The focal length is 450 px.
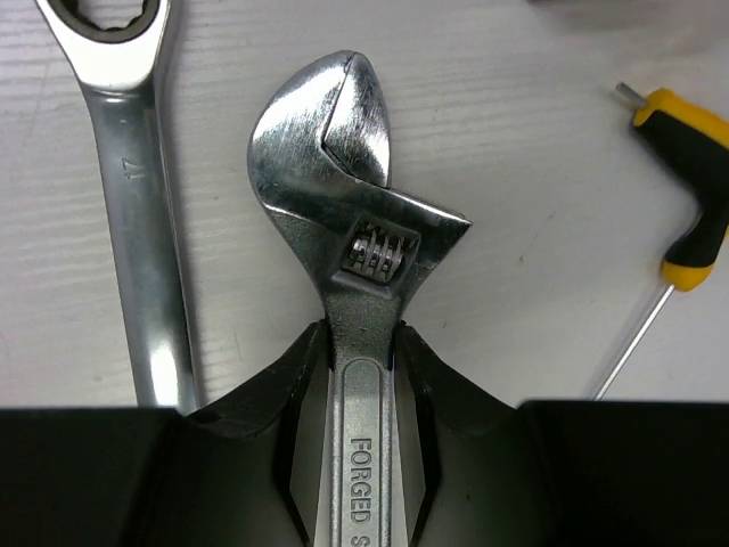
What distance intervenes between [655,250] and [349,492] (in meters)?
0.14

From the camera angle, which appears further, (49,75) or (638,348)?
(638,348)

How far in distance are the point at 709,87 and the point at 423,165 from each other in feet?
0.35

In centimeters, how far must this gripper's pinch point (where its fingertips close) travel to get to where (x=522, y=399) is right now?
7.4

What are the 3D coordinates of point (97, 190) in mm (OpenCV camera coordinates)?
(-74, -23, 125)

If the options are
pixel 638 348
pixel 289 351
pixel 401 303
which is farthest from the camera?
pixel 638 348

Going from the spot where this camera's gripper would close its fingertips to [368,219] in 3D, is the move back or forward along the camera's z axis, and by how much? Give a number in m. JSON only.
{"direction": "back", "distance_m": 0.024}

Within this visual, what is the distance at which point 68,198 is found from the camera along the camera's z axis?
12.4 centimetres

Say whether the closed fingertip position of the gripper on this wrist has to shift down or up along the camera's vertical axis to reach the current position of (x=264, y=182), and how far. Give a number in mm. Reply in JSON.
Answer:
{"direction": "up", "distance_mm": 45}

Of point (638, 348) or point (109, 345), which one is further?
point (638, 348)

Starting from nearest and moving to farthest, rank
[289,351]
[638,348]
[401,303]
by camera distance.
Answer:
1. [289,351]
2. [401,303]
3. [638,348]

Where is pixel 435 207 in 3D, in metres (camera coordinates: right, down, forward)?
(0.021, -0.018, 0.126)

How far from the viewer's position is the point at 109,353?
0.454ft

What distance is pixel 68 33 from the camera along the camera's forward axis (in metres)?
0.11

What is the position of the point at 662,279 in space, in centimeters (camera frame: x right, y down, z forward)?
(11.7, 0.3, 17.2)

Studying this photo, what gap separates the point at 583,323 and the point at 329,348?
100mm

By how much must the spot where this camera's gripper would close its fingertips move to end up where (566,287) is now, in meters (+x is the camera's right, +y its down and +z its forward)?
(0.076, -0.015, 0.016)

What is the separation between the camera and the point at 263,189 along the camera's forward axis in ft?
0.40

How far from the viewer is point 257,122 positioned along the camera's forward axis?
0.391 feet

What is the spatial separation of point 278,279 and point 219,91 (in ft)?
0.19

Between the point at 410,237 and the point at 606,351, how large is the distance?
0.10 meters

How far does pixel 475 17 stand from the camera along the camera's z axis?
0.434 ft

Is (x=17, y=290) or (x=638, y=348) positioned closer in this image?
(x=17, y=290)

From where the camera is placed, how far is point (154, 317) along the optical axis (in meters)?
0.13

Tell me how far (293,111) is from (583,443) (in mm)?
108

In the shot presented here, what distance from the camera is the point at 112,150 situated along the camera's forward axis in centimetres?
11.9

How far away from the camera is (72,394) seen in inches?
5.48
